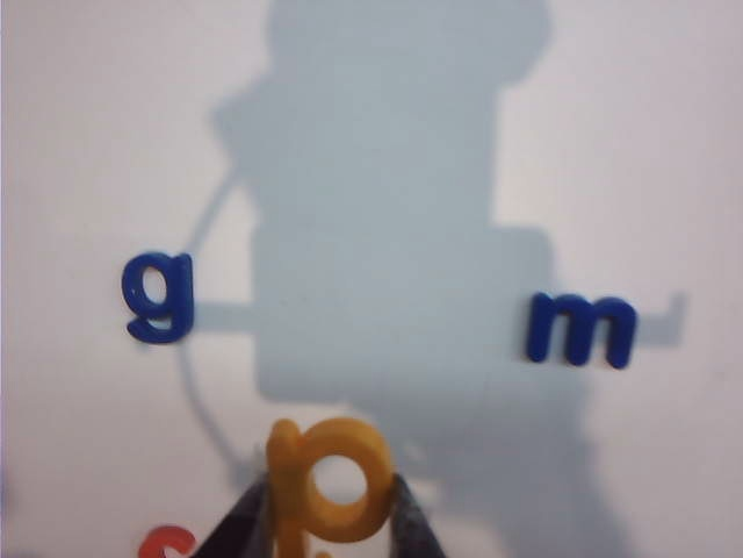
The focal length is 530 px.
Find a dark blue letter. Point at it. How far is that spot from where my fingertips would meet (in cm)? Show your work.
Where the fingertips would meet: at (328, 483), depth: about 9.6 cm
Dark blue letter: at (177, 307), depth: about 18.3 cm
Ahead = object depth - fingertip depth = 18.3 - 9.6 = 8.7 cm
Right of the fingertips: about -6.1 cm
Down from the fingertips: about -2.7 cm
Distance = sqrt(ahead^2 + right^2 + down^2) = sqrt(8.7^2 + (-6.1)^2 + (-2.7)^2) = 11.0 cm
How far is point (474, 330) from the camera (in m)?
0.183
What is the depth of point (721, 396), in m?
0.182
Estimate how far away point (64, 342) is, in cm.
19.3
